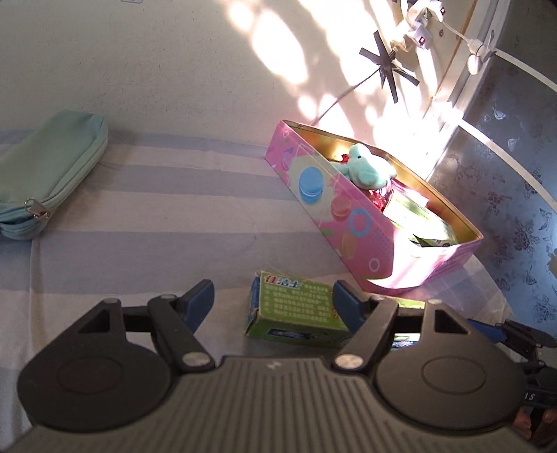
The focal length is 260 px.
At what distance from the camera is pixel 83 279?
0.15 metres

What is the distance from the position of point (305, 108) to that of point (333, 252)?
1.041ft

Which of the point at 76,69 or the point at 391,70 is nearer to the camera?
the point at 76,69

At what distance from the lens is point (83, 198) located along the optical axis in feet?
0.67

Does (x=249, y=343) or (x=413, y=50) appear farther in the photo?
(x=413, y=50)

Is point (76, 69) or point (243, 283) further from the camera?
point (76, 69)

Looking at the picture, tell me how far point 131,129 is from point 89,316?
374 mm

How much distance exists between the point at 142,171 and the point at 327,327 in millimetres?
254

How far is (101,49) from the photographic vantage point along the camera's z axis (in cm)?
24.6

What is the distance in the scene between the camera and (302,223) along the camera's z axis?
305mm

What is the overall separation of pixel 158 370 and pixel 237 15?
1.412ft

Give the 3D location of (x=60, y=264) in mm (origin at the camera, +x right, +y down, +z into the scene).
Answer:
(-158, 29, 145)

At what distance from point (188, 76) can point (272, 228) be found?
27.4 cm

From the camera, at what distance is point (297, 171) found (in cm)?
34.6

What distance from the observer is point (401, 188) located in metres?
0.42

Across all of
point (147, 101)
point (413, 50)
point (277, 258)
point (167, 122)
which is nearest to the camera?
point (277, 258)

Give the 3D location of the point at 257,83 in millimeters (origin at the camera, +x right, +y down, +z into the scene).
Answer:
(-25, -241, 397)

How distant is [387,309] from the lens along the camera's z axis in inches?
3.40

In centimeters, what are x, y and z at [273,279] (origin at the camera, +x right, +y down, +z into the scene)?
(0.1, 3.8, 17.8)

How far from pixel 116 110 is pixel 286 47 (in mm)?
295

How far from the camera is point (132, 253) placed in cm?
18.4

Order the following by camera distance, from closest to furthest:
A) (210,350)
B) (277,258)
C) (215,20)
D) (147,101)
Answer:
1. (210,350)
2. (277,258)
3. (215,20)
4. (147,101)

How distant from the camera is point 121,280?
0.16m
